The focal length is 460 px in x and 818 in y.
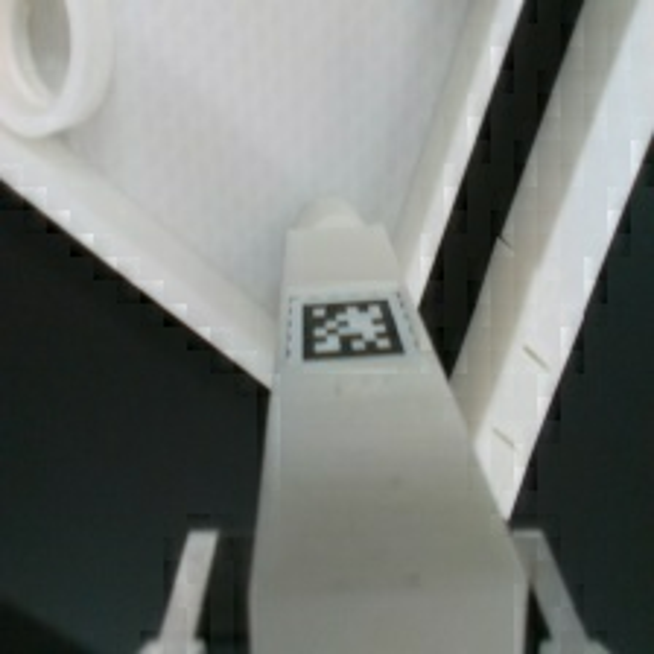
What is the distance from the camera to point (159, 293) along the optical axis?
5.89 inches

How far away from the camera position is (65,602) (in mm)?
196

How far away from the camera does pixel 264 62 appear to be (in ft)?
0.544

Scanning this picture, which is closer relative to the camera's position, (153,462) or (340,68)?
(340,68)

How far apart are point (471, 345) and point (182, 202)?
11.6cm

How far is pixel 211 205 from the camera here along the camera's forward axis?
0.173 metres

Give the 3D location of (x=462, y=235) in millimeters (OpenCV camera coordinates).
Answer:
(52, -19, 184)

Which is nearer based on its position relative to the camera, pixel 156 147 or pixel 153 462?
pixel 156 147

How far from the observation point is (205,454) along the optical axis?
0.191m

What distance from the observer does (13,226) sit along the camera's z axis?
0.552 ft

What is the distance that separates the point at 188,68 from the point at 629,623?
246 mm

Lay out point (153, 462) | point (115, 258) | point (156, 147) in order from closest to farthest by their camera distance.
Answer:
1. point (115, 258)
2. point (156, 147)
3. point (153, 462)

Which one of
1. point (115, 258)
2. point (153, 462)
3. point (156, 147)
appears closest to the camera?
point (115, 258)

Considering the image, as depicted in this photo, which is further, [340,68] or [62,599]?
[62,599]

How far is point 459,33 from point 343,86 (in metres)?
0.043

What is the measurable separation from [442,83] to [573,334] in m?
0.069

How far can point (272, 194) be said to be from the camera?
6.85 inches

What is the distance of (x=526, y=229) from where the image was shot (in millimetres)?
171

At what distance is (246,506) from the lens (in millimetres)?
196

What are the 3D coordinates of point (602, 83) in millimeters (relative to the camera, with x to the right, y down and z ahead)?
(90, -45, 154)

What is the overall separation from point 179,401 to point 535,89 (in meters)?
0.155

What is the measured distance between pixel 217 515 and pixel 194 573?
0.366ft

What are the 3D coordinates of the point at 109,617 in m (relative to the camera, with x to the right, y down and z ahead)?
(-0.096, 0.072, 0.199)
